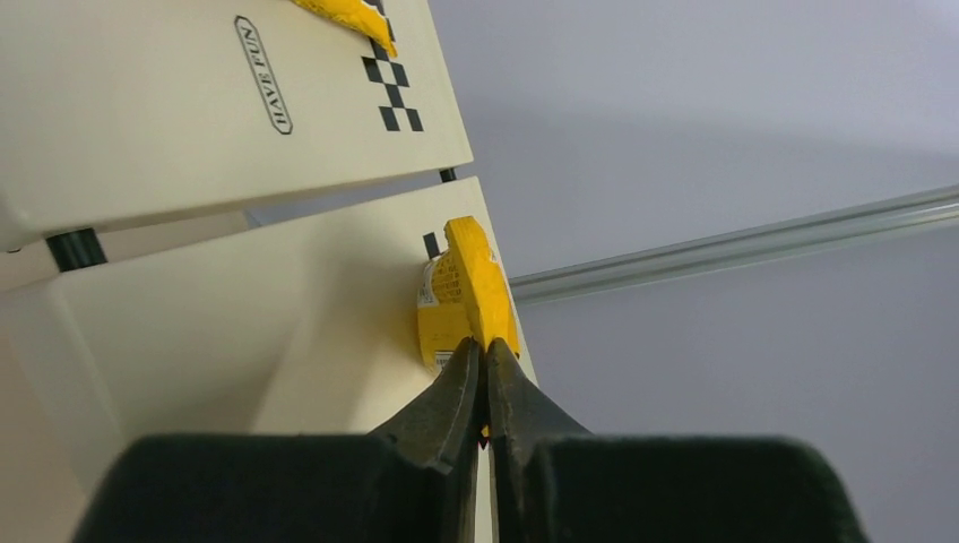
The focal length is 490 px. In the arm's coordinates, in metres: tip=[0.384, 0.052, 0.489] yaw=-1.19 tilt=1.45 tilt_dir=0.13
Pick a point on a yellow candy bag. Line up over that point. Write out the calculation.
Yellow candy bag: at (471, 294)
Going straight down, the gripper lands at: (337, 359)
Offset right in the image ≈ -0.018 m (measured parallel to the ground, though from here the point appears right of the landing spot)
Offset up in the image ≈ 0.006 m
Image right, in the arm's axes = (cos(yaw), sin(yaw)) = (cos(-1.19), sin(-1.19)) = (0.372, -0.928)
Image up, in the arm's axes = (-sin(yaw), cos(yaw)) = (0.928, 0.372)
Move = offset right × image right + offset up × image up = -0.018 × (0.372, -0.928) + 0.006 × (0.928, 0.372) = (-0.001, 0.019) m
New position = tip + move = (0.384, 0.052) + (-0.001, 0.019) = (0.383, 0.071) m
Length of the move = √((-0.001)² + 0.019²) = 0.019 m
Lined up to begin with (within 0.02 m)? 0.019 < 0.02, so yes
